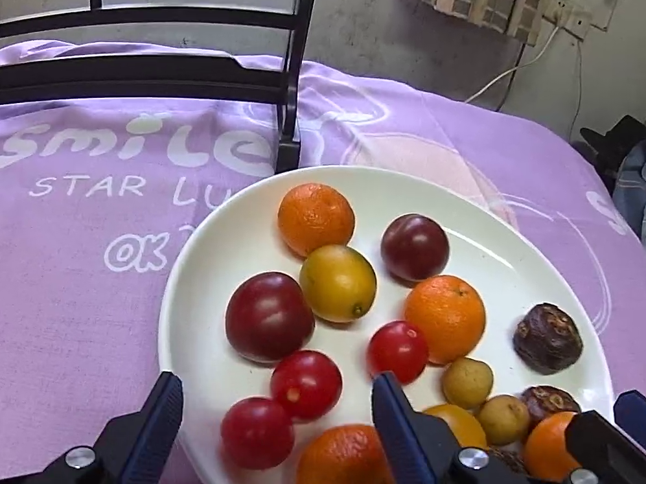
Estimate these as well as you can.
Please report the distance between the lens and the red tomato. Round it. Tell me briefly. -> Roughly 13 centimeters from the viewpoint.
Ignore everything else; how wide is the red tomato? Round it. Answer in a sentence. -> My estimate is 3 centimeters.
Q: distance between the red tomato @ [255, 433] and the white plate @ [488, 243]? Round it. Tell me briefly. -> Looks like 21 centimeters.
